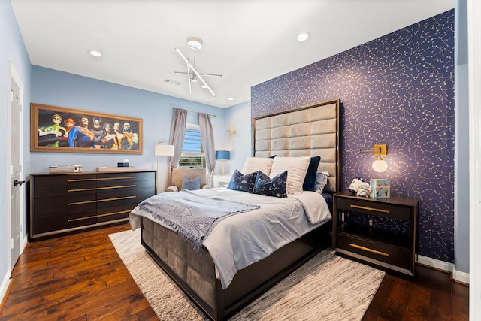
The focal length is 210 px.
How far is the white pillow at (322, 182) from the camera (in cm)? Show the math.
Edge pixels: (325, 171), (320, 194)
True size ~ 31.5 cm
Size in the image = sqrt((325 - 320)**2 + (194 - 171)**2) = 24 px
Distance = focal length * true size / size in the image = 210 * 31.5 / 24 = 275.6 cm
